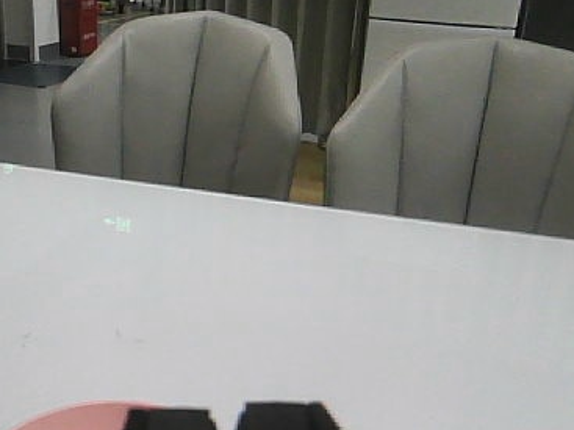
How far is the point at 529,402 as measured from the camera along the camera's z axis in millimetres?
586

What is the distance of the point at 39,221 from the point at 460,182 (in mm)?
776

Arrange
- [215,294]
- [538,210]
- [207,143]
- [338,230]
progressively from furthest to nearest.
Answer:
[207,143]
[538,210]
[338,230]
[215,294]

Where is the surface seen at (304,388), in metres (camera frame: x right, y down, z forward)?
(0.013, 0.130, 0.575)

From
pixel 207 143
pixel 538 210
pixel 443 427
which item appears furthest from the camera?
pixel 207 143

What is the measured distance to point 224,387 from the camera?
0.567 meters

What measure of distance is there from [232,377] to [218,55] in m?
0.989

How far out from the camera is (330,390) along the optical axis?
1.888 ft

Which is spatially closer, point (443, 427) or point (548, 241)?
point (443, 427)

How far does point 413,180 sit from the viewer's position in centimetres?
136.6

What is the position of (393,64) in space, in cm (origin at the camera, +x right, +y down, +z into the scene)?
(17.9, -25.5, 136.0)

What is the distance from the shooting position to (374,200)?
1.340 m

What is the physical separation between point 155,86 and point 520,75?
0.649 m

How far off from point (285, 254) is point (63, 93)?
2.561 ft

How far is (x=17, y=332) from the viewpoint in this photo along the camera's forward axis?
61.4 cm

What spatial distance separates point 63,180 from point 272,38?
602mm

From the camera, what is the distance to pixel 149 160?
1.501 metres

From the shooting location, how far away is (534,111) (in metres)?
1.318

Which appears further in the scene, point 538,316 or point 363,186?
point 363,186

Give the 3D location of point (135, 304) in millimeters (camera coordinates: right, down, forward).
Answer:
(-136, 80, 679)

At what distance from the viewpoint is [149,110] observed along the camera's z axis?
1.484m

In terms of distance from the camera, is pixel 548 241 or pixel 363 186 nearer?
pixel 548 241

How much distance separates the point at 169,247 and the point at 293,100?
62.2 centimetres
